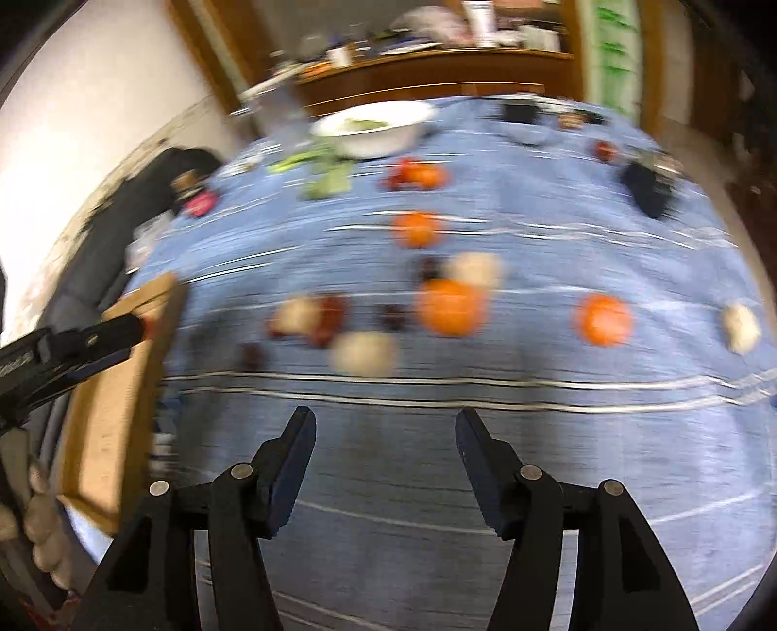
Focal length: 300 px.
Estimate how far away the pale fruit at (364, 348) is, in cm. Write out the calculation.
Physical span ≈ 2.8 cm
Endpoints: (364, 331), (364, 376)
Span in the image = 376 − 331 = 45 px
Depth = focal length × physical span ÷ span in the image = 300 × 2.8 ÷ 45 = 18.7 cm
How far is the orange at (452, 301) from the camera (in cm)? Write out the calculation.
Physical span ≈ 3.5 cm
Endpoints: (441, 335), (459, 281)
Span in the image = √((459 − 441)² + (335 − 281)²) = 57 px
Depth = focal length × physical span ÷ span in the image = 300 × 3.5 ÷ 57 = 18.4 cm
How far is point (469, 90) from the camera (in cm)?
61.5
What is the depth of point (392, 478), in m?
0.156
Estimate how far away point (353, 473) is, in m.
0.164
